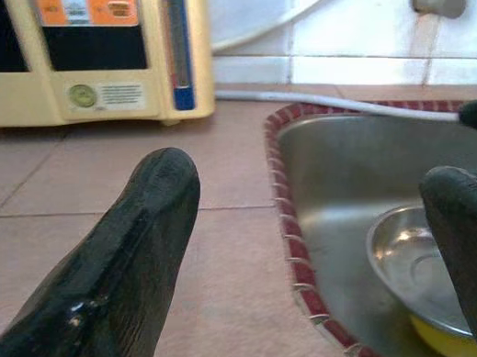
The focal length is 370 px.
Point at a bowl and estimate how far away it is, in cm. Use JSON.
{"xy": [402, 249], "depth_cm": 37.1}
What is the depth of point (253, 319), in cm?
17.4
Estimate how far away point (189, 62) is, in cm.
29.5
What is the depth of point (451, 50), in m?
0.497
